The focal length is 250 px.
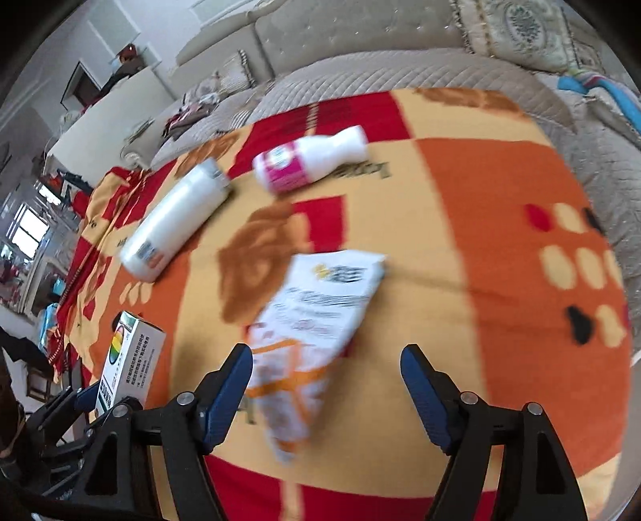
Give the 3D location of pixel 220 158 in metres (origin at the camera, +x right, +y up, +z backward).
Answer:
(-0.184, 0.225, -0.374)

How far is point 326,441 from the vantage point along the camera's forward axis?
13.4cm

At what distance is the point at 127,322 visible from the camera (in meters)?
0.140

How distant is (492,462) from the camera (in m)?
0.090

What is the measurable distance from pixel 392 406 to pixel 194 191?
0.286 metres

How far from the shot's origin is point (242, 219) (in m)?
0.258

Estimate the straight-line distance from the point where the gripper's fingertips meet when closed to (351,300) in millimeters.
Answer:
35

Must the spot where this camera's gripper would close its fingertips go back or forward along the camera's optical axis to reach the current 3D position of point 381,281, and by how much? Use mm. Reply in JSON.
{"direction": "forward", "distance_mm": 41}

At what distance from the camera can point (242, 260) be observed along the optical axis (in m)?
0.228

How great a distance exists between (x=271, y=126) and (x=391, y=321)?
0.392 meters

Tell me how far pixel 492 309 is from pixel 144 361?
0.788 feet

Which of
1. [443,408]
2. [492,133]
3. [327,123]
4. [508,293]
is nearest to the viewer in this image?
[443,408]

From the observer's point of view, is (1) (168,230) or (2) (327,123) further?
(2) (327,123)

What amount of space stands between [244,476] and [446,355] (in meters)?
0.165

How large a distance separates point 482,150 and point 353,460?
0.296 metres

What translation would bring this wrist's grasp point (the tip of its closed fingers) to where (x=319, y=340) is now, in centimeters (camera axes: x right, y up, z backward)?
(-0.3, 0.4, -1.0)

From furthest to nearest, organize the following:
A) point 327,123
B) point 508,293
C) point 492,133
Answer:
point 327,123
point 492,133
point 508,293

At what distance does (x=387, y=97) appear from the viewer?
0.971 ft

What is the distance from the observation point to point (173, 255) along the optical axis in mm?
268

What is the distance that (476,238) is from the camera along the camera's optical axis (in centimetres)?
15.7

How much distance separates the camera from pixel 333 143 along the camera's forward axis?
211mm

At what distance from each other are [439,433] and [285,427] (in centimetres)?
9.1

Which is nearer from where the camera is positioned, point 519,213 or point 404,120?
point 519,213

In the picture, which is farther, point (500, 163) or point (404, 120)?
point (404, 120)

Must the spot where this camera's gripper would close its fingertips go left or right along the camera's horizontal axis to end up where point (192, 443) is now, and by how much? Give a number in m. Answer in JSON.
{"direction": "left", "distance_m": 0.039}

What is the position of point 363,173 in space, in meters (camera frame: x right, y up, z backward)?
(0.040, 0.110, -0.226)

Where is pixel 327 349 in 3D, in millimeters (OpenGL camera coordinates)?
(3, -36, -134)
